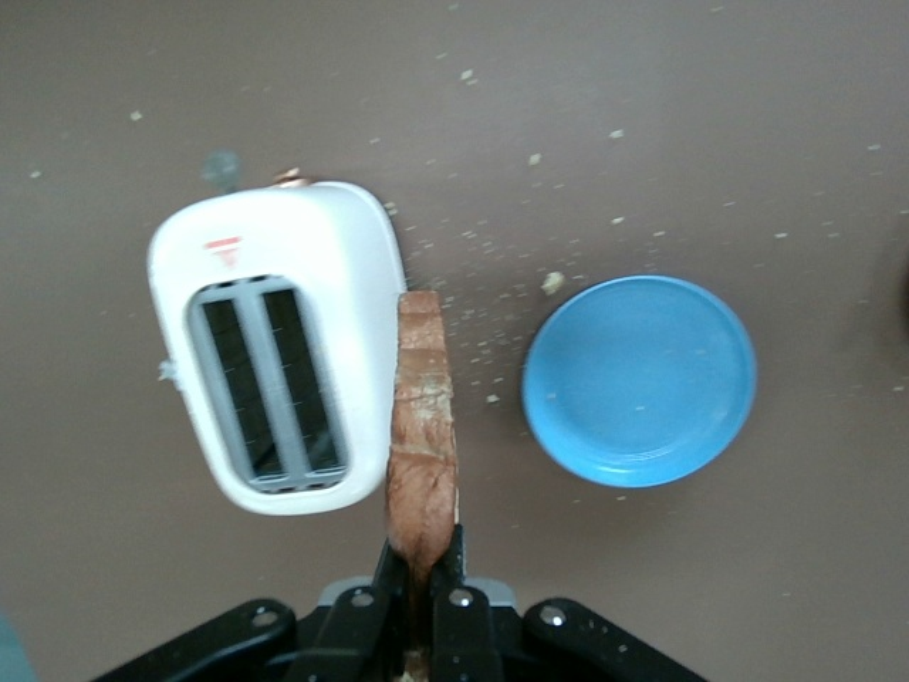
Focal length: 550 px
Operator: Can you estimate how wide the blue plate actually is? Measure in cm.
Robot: 20.1 cm
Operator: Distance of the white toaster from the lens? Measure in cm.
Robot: 33.2 cm
